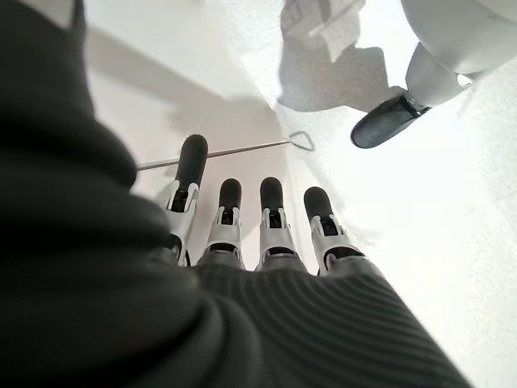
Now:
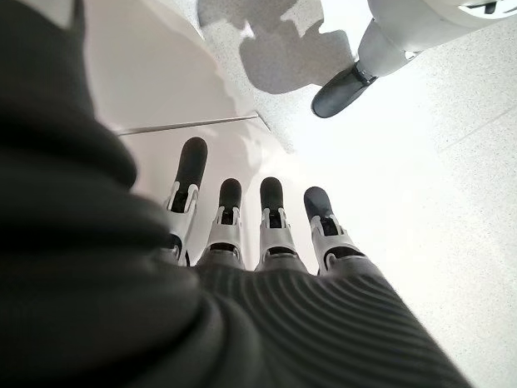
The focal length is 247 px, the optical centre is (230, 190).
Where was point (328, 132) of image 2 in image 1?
[367, 164]
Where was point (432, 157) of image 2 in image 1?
[489, 205]
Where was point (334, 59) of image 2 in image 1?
[380, 87]
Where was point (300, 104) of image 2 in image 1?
[337, 132]
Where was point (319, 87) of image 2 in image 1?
[361, 115]
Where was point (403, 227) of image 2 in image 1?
[448, 281]
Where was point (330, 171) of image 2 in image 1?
[366, 206]
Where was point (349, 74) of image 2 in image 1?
[396, 104]
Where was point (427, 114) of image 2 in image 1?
[487, 155]
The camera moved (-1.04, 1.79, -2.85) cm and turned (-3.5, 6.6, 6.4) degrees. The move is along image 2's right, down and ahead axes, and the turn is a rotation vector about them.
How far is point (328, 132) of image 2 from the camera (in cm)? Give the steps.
Match in image 1: (367, 164)
Lens distortion: small
Corrected for the turn = (367, 164) rotated by (3.5, -6.6, -6.4) degrees = (329, 137)
Disparity in y = 137 − 132 = 5 px, too small to triangulate
Depth by eye ≈ 54.3 cm
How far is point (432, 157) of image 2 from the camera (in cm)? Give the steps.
Match in image 1: (489, 205)
Lens distortion: small
Corrected for the turn = (489, 205) rotated by (3.5, -6.6, -6.4) degrees = (435, 165)
Disparity in y = 165 − 157 = 8 px, too small to triangulate
Depth by eye ≈ 50.4 cm
